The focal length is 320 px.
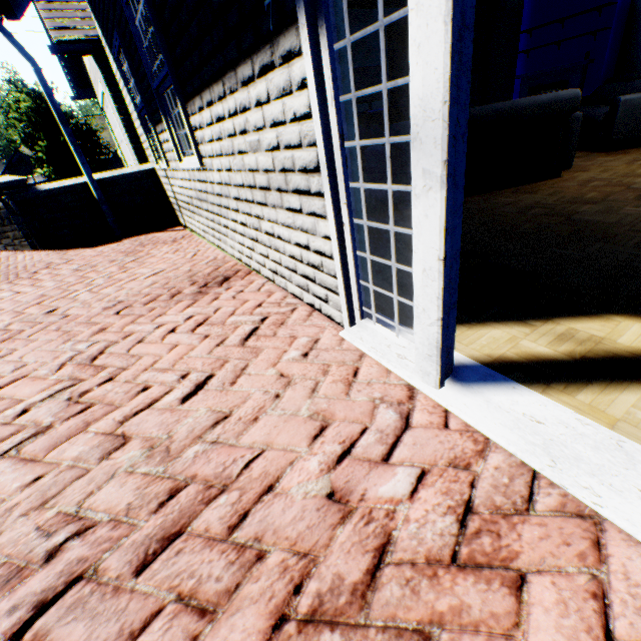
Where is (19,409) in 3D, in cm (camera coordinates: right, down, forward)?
(-185, 54, 197)

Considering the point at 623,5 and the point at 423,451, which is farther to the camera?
the point at 623,5

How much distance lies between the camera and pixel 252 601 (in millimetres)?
997

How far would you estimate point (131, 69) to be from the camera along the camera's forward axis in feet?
13.7

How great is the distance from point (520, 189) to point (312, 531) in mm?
4714

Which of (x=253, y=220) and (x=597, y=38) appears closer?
(x=253, y=220)

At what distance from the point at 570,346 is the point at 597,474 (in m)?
0.73

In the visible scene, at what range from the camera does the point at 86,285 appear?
3.80 m

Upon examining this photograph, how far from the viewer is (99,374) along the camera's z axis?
218cm

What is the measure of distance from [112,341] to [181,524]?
72.5 inches

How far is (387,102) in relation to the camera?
8430 millimetres

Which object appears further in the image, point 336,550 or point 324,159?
point 324,159

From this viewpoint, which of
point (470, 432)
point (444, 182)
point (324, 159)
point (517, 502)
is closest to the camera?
point (444, 182)

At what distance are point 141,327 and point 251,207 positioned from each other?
53.5 inches

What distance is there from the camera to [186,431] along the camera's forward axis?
64.2 inches

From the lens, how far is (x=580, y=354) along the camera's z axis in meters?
1.54

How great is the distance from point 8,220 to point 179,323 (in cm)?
520

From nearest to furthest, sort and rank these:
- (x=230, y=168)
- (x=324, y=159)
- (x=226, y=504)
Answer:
(x=226, y=504), (x=324, y=159), (x=230, y=168)

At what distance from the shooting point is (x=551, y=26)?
764cm

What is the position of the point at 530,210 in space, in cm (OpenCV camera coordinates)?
(224, -117, 342)

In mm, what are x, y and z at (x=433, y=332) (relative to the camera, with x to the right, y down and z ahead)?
(472, 48, 1342)

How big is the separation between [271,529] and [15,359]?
2628 millimetres

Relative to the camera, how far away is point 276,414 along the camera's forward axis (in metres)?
1.65
